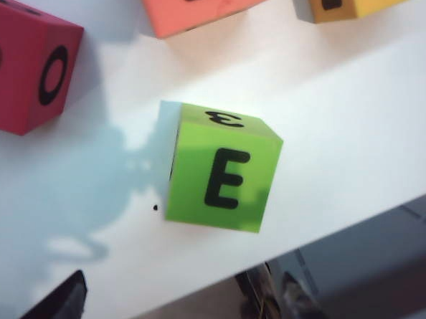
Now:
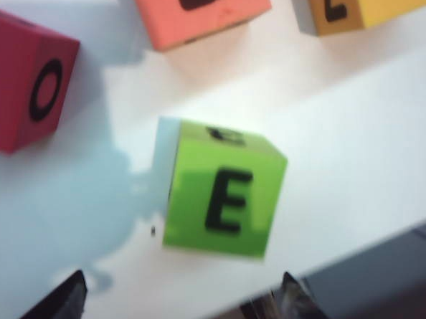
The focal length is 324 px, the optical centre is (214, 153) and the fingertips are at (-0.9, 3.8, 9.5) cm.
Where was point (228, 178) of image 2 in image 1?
[226, 158]
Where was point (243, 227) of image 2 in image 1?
[240, 203]
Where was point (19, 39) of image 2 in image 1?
[27, 27]
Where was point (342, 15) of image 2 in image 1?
[337, 4]
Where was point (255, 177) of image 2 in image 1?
[252, 157]
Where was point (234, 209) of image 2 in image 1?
[232, 187]
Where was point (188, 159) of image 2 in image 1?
[189, 141]
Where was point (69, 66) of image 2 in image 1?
[74, 52]
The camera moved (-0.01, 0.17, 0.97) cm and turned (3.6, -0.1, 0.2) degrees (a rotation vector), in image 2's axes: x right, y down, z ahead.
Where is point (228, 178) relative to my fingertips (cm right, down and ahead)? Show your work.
Same point in image 1: (226, 158)
Lens distortion: small
Without the rotation = (226, 158) rotated by (-3.6, 0.1, -0.2) degrees = (227, 178)
Shift in x = 227 - 228 = -1 px, too small to triangulate
Estimated depth: about 14.4 cm
Right of the camera = (x - centre x) * depth / focal length = (228 - 214) * 14.4 / 324 = 0.6 cm
Down from the camera = (y - centre y) * depth / focal length = (178 - 153) * 14.4 / 324 = 1.1 cm
Offset = (right, down, depth) - fingertips = (0.6, 1.1, 14.4) - (-0.9, 3.8, 9.5) = (1.5, -2.7, 4.9) cm
Would closing now pinch that exact spot? no
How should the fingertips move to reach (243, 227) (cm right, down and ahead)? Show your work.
Same point in image 1: (240, 203)
Lens distortion: small
Without the rotation = (240, 203) rotated by (-3.6, 0.1, -0.2) degrees = (241, 224)
Shift in y = 224 - 227 = -3 px, too small to triangulate
Estimated depth: about 15.1 cm
Right of the camera = (x - centre x) * depth / focal length = (243 - 214) * 15.1 / 324 = 1.4 cm
Down from the camera = (y - centre y) * depth / focal length = (227 - 153) * 15.1 / 324 = 3.4 cm
Offset = (right, down, depth) - fingertips = (1.4, 3.4, 15.1) - (-0.9, 3.8, 9.5) = (2.3, -0.4, 5.6) cm
Would closing now pinch that exact spot? no
